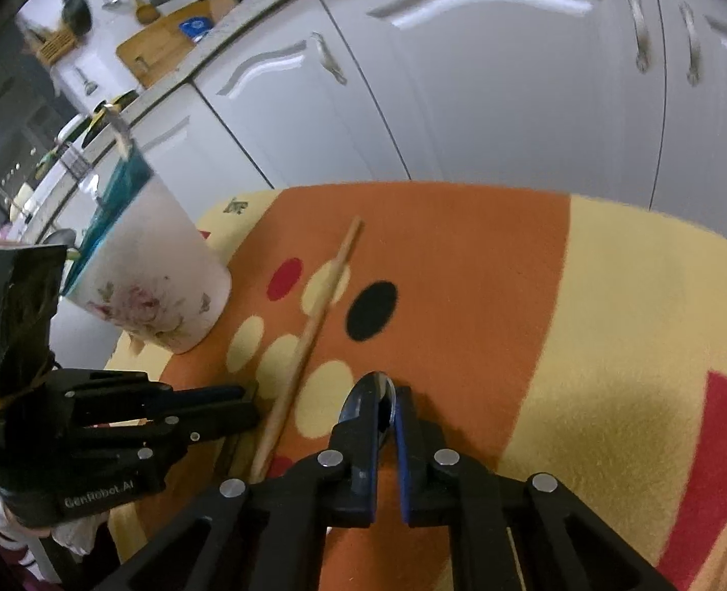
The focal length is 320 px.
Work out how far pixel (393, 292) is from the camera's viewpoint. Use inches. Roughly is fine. 7 in
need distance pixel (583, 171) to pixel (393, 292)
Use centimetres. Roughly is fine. 41 cm
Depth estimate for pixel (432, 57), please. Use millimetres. 341 mm
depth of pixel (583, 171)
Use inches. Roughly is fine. 14 in
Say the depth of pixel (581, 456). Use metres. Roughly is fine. 0.08 m
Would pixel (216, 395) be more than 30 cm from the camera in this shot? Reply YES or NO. NO
